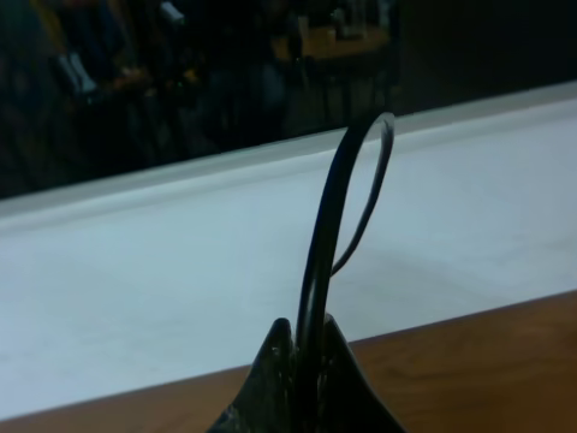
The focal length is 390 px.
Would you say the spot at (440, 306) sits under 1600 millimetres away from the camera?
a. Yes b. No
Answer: a
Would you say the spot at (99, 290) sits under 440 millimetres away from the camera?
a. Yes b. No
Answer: b
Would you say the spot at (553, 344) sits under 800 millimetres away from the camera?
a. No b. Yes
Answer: b
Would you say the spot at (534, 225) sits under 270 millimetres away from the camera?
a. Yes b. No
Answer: b
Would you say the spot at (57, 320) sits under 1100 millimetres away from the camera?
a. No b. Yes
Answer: b
